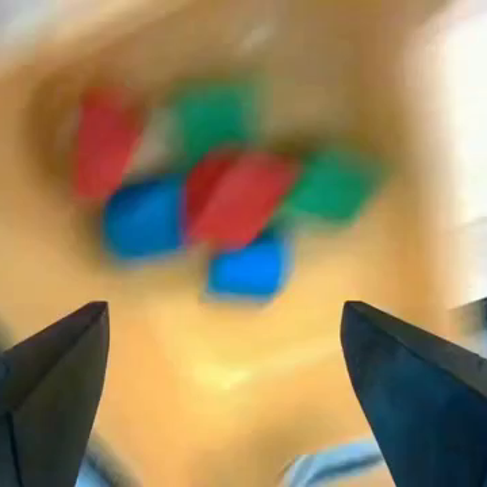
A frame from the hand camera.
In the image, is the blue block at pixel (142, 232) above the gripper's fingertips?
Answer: Yes.
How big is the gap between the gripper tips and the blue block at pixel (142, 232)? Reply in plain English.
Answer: From the fingertips, the distance to the blue block at pixel (142, 232) comes to 3.4 inches.
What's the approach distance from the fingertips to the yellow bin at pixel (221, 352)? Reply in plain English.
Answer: The approach depth from the fingertips to the yellow bin at pixel (221, 352) is about 4.5 inches.
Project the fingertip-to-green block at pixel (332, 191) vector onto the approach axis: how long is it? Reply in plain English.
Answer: Measured along the approach axis, the fingertips are short of the green block at pixel (332, 191) by 2.9 inches.
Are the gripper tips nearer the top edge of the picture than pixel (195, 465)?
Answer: Yes.
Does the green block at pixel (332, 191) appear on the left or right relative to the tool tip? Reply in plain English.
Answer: With respect to the fingers, the green block at pixel (332, 191) is located on the right.
